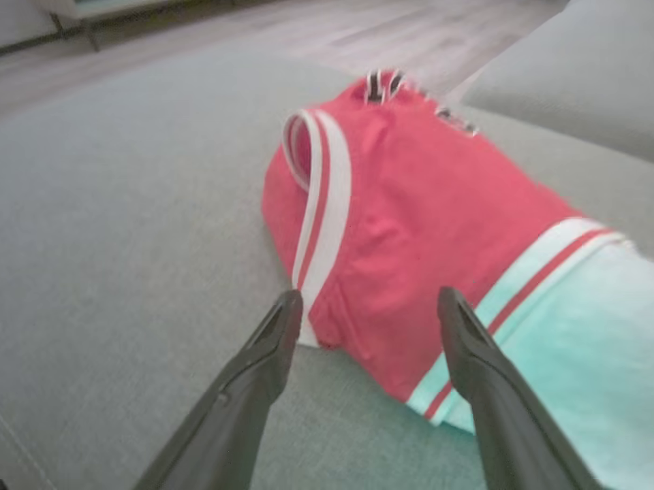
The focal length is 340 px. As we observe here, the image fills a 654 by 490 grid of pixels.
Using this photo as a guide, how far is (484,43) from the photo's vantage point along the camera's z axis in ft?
6.489

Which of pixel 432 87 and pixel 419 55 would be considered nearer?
pixel 432 87

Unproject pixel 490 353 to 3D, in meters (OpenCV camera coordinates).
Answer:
(0.039, 0.026, 0.075)

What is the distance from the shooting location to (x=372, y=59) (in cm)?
175.0

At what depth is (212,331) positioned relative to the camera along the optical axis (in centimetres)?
19.6

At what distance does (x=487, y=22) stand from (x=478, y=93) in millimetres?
2438

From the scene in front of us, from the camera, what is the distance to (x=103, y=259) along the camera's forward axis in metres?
0.245

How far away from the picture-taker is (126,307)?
21.6 cm

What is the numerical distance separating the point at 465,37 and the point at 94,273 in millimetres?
2456

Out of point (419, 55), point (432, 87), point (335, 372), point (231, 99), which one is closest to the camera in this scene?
point (335, 372)

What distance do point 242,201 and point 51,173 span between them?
0.196m

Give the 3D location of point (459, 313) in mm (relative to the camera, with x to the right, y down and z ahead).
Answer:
(38, 19, 91)

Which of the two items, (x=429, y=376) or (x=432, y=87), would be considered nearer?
(x=429, y=376)

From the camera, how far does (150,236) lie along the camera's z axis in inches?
10.02

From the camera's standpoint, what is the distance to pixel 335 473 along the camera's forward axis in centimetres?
14.1

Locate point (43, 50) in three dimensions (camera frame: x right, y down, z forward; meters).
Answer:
(-1.510, -1.037, 1.960)

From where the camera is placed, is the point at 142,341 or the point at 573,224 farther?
the point at 142,341

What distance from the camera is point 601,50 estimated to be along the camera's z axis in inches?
24.72

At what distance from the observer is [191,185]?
0.292 m

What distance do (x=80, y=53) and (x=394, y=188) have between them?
238.6cm

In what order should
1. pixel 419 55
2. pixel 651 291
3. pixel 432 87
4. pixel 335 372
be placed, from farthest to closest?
pixel 419 55 → pixel 432 87 → pixel 335 372 → pixel 651 291

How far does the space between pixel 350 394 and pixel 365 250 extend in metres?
0.073

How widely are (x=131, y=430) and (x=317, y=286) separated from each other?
4.75 inches
